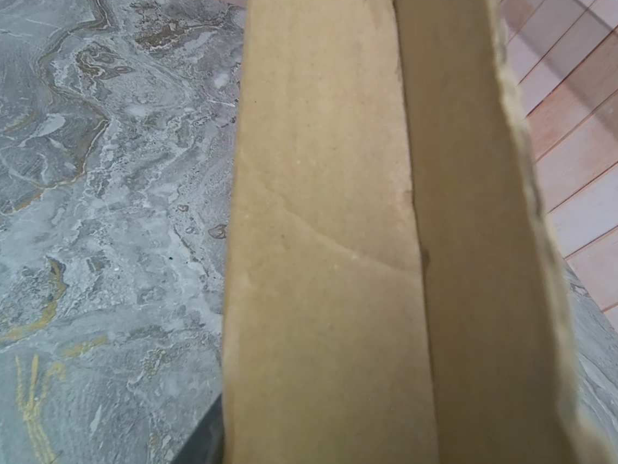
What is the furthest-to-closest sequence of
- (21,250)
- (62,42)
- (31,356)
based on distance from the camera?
(62,42) → (21,250) → (31,356)

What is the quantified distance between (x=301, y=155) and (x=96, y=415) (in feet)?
0.67

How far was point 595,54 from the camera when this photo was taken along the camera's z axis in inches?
19.02

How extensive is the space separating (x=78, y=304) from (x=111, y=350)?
3.4 centimetres

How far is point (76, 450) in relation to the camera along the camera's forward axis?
20.2 centimetres

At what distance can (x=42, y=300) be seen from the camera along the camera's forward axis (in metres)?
0.23

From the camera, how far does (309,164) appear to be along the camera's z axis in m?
0.08

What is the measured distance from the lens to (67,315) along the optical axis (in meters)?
0.23

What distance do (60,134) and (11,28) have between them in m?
0.13

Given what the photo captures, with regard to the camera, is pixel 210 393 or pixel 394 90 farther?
pixel 210 393

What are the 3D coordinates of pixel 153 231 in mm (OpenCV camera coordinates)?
(-115, -2, 282)

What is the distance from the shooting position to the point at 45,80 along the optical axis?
0.32 m

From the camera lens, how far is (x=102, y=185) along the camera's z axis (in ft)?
0.94

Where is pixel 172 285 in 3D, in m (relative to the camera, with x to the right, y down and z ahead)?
(-0.094, 0.033, 0.266)

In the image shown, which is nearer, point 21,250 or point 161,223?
point 21,250

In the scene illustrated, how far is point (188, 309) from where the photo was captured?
0.26m

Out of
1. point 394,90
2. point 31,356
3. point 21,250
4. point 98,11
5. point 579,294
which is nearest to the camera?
point 394,90

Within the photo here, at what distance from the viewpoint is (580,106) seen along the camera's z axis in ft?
1.65

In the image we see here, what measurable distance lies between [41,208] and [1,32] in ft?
0.61

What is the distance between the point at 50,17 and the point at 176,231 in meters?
0.26

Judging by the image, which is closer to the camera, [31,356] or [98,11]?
[31,356]

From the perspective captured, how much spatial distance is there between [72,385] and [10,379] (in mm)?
28

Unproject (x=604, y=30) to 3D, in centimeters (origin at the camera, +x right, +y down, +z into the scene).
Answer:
(41.7, -26.5, 47.2)
